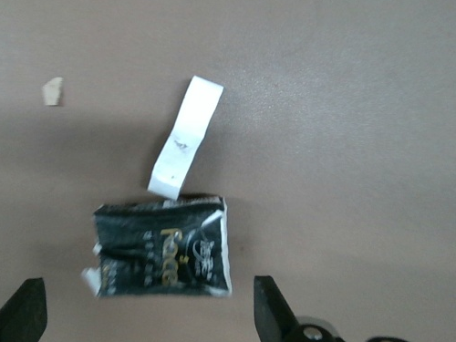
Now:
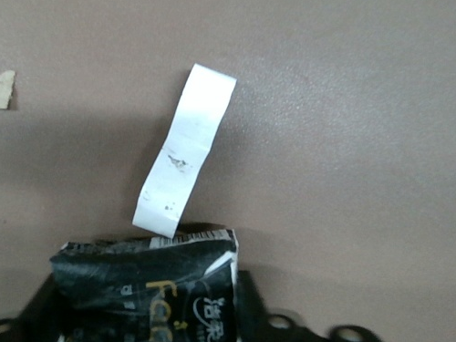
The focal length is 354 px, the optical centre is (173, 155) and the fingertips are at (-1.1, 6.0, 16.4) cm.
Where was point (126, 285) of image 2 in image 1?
[147, 231]
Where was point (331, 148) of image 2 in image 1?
[294, 137]
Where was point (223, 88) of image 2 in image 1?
[214, 93]
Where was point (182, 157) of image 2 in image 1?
[184, 141]
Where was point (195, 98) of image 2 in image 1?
[194, 100]
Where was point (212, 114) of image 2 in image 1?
[205, 111]
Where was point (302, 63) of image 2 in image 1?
[273, 74]
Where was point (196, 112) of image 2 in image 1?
[194, 110]
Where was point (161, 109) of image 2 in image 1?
[170, 107]
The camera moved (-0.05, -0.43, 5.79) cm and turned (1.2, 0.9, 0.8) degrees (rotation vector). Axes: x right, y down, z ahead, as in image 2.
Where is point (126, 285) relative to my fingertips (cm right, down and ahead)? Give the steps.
In image 1: (147, 231)
Lens distortion: small
Without the rotation = (147, 231) rotated by (-1.2, -0.9, -0.8) degrees = (142, 239)
Disparity in y = 239 - 285 = -46 px
Pixels from centre = 239 - 155 = 84 px
Depth = (focal length * move down - pixels from centre * move ahead) / disparity = (354 * (-0.43) - 84 * 5.79) / (-46) = (-152.22 - 486.36) / (-46) = -638.58 / (-46) = 13.9 cm
Right of the camera = (x - centre x) * depth / focal length = (126 - 173) * 13.9 / 354 = -1.8 cm
Down from the camera = (y - centre y) * depth / focal length = (285 - 155) * 13.9 / 354 = 5.1 cm
From the fingertips = (right, down, depth) - fingertips = (-1.8, 5.1, 13.9) - (-1.1, 6.0, 16.4) = (-0.7, -0.9, -2.5) cm
Would closing now pinch that exact spot? maybe
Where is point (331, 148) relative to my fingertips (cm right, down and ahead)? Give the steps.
In image 1: (294, 137)
Lens distortion: small
Without the rotation = (294, 137) rotated by (-1.2, -0.9, -0.8) degrees = (288, 143)
Disparity in x = 288 - 331 = -43 px
Pixels from centre = 288 - 173 = 115 px
Depth = (focal length * move right - pixels from centre * move ahead) / disparity = (354 * (-0.05) - 115 * 5.79) / (-43) = (-17.7 - 665.85) / (-43) = -683.55 / (-43) = 15.9 cm
Right of the camera = (x - centre x) * depth / focal length = (331 - 173) * 15.9 / 354 = 7.1 cm
Down from the camera = (y - centre y) * depth / focal length = (148 - 155) * 15.9 / 354 = -0.3 cm
From the fingertips = (right, down, depth) - fingertips = (7.1, -0.3, 15.9) - (-1.1, 6.0, 16.4) = (8.2, -6.3, -0.5) cm
Would closing now pinch that exact spot? no
